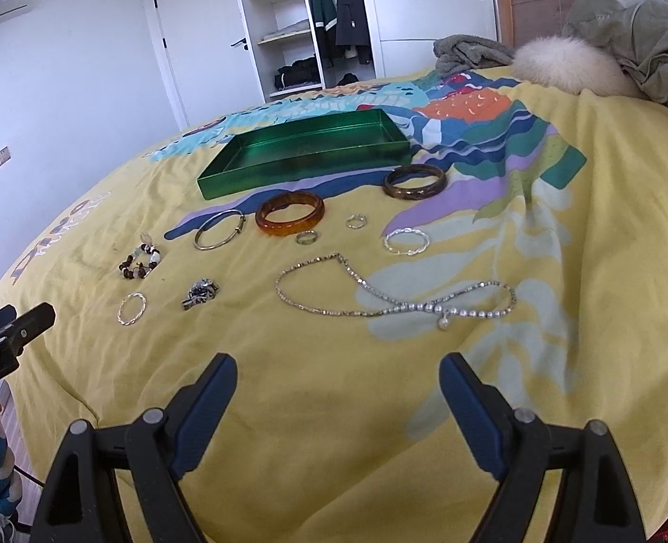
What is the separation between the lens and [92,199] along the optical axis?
65.2 centimetres

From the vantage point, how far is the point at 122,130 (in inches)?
64.12

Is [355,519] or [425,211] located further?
[425,211]

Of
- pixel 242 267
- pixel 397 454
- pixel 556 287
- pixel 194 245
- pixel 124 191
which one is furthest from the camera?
pixel 124 191

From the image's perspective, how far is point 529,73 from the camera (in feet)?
1.19

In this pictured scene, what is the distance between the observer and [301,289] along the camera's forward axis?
0.736 feet

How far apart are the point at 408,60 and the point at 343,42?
1.249 ft

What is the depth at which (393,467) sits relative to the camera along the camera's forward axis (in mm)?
124

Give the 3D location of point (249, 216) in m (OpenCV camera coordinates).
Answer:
(-0.100, -0.065, 0.331)

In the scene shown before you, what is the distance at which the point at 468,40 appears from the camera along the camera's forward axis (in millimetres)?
624

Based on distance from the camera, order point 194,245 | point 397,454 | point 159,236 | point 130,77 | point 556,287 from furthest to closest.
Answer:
point 130,77 → point 159,236 → point 194,245 → point 556,287 → point 397,454

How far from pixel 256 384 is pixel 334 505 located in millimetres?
89

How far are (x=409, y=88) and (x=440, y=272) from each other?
0.87 metres

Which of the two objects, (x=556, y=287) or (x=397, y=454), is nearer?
(x=397, y=454)

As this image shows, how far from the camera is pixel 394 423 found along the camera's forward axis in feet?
0.46

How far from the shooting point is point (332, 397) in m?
0.16

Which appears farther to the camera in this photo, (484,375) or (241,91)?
(241,91)

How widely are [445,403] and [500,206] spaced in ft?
0.66

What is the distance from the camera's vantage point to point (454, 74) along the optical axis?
0.69 meters

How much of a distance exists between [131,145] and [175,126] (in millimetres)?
605

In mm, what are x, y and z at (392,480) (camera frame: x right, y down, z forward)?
(29, 106, 119)

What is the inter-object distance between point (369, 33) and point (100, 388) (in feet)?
5.86

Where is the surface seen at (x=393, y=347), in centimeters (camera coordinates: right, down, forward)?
(3.6, 4.7, 17.2)
